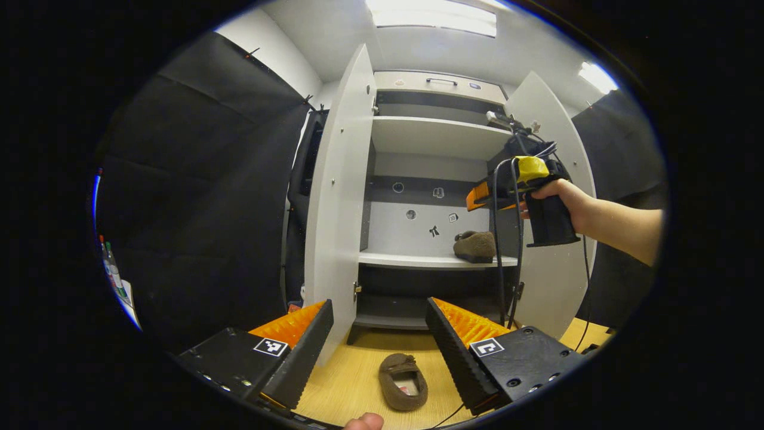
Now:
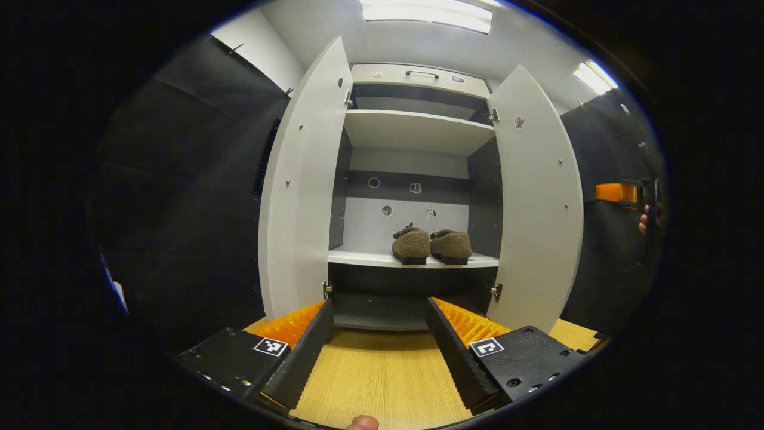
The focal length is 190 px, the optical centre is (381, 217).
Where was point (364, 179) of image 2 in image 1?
[389, 184]
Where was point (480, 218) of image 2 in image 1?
[500, 220]
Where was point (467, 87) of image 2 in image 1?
[484, 93]
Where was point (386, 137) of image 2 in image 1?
[409, 143]
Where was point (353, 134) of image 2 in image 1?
[377, 140]
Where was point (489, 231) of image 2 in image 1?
[509, 232]
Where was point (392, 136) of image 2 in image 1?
[415, 142]
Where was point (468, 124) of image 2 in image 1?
[487, 129]
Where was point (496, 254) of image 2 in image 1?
[516, 254]
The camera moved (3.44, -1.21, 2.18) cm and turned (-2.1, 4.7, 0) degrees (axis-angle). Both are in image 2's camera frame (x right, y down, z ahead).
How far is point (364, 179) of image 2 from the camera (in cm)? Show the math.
Match in image 1: (389, 184)
Lens distortion: small
Corrected for the turn = (389, 184) rotated by (2.1, -4.7, 0) degrees = (373, 177)
Disparity in x = 373 − 364 = 9 px, too small to triangulate
Estimated depth ≈ 74.7 cm
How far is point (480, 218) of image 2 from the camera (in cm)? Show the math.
Match in image 1: (500, 220)
Lens distortion: too large to triangulate
Estimated depth ≈ 61.2 cm
